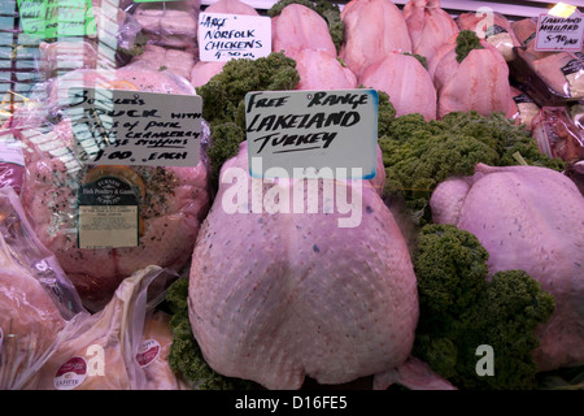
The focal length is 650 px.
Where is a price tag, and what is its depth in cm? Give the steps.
Location: (135, 128)
Opposite edges: (72, 121), (200, 134)
Size in pixels = √((200 - 72)² + (134 - 121)²) = 129 px
Real size ≈ 15.0 cm
Distance from the camera = focal length × real size / size in pixels = 650 × 15.0 / 129 = 75.6 cm
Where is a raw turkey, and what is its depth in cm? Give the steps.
Location: (300, 286)
Opposite edges: (194, 255), (414, 323)
Size in pixels = √((414 - 194)² + (323 - 255)²) = 230 px
Real size ≈ 24.6 cm
Distance from the camera = focal length × real size / size in pixels = 650 × 24.6 / 230 = 69.5 cm
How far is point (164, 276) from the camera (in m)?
0.82
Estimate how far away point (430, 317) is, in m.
0.75
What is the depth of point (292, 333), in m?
0.70
